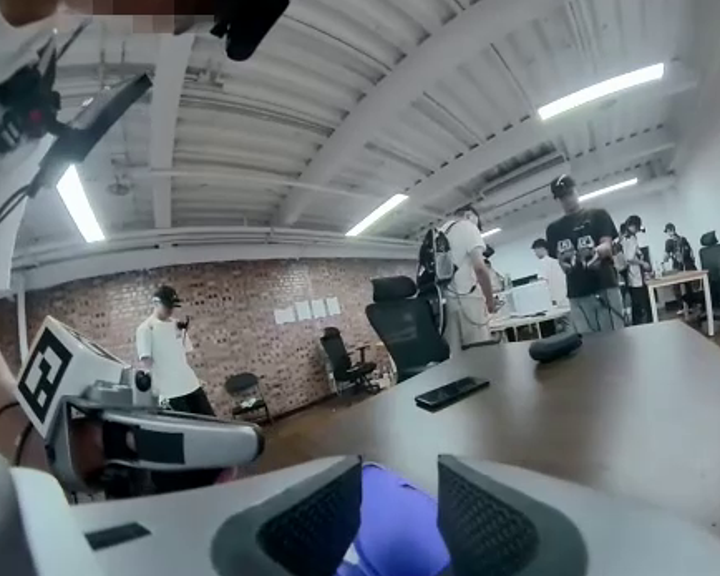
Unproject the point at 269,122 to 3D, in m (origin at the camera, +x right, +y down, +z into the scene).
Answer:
(-0.869, -1.582, 2.199)

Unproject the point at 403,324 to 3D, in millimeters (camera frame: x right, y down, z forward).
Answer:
(259, 213, 1448)

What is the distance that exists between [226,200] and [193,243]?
742 millimetres

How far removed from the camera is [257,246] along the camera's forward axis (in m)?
3.789

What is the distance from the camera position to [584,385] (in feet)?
1.026

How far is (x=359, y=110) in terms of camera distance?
7.076 ft

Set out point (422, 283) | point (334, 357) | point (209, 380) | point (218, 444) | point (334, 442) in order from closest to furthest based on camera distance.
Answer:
point (218, 444)
point (334, 442)
point (422, 283)
point (209, 380)
point (334, 357)

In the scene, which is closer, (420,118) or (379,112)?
(379,112)

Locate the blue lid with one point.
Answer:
[394, 533]

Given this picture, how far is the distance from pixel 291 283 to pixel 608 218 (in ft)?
12.872

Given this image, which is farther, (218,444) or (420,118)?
(420,118)

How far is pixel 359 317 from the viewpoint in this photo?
15.232 ft

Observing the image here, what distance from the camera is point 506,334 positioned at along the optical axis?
201.9cm

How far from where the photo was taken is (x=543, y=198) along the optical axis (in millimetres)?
4445

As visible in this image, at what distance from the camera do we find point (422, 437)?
338mm

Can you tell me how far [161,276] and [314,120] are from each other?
263.5 cm

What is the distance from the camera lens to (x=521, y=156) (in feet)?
10.431

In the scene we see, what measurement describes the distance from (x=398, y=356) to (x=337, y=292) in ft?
10.764
